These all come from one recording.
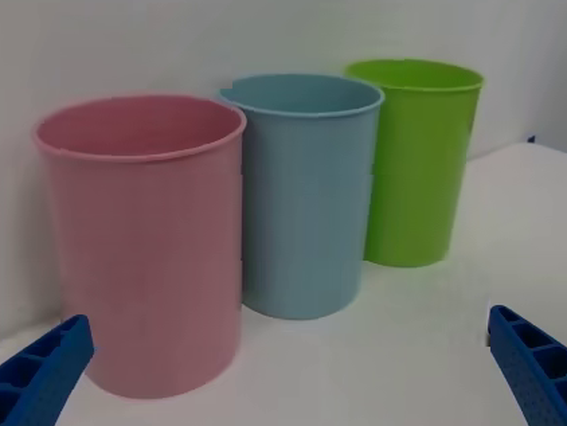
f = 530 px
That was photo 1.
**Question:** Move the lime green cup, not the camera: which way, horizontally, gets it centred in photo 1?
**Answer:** Left.

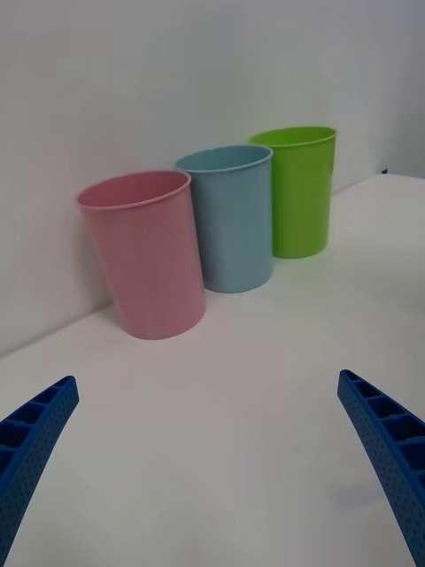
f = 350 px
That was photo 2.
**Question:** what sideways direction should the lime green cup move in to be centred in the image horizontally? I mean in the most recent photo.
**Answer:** Left.

